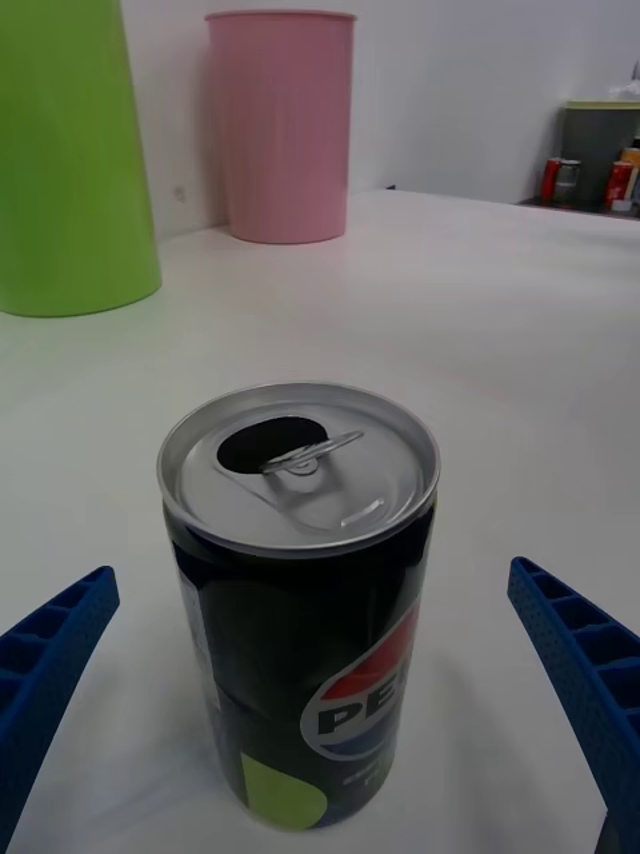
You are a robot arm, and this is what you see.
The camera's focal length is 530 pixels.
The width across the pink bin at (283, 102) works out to 149 millimetres.
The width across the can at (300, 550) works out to 46 millimetres.
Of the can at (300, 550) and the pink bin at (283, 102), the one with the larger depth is the pink bin.
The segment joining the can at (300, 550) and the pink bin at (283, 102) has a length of 587 millimetres.
